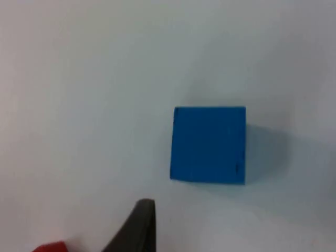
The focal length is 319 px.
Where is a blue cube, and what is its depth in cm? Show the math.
Location: (208, 145)
Edges: (207, 182), (209, 107)
Size in the image = sqrt((209 - 207)^2 + (182 - 107)^2) = 75 px
Real size ≈ 5.2 cm
Distance from the camera = focal length * real size / size in the image = 319 * 5.2 / 75 = 22.1 cm
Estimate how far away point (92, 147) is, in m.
0.304
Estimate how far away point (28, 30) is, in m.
0.356
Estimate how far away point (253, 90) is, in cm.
27.7
